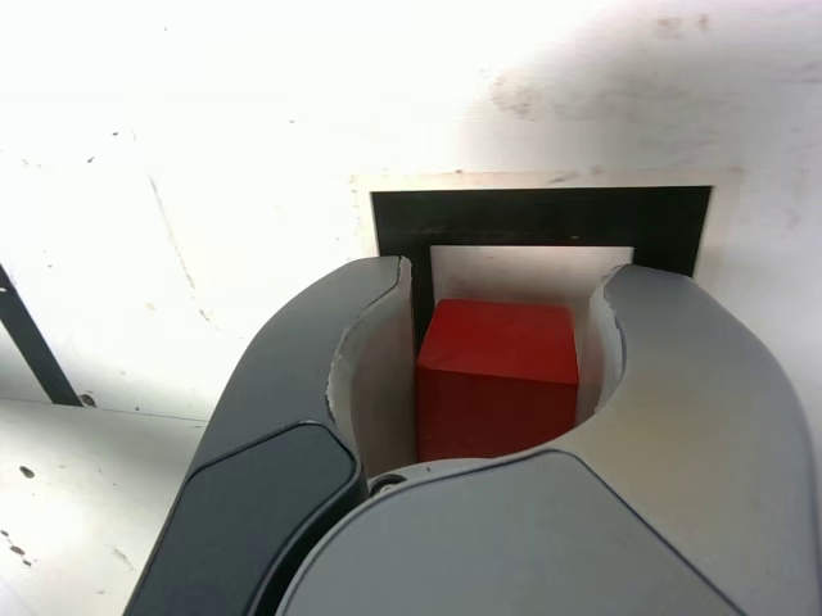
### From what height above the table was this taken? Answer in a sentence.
The camera is at 14.7 centimetres.

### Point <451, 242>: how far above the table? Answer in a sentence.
Its height is 0.0 centimetres.

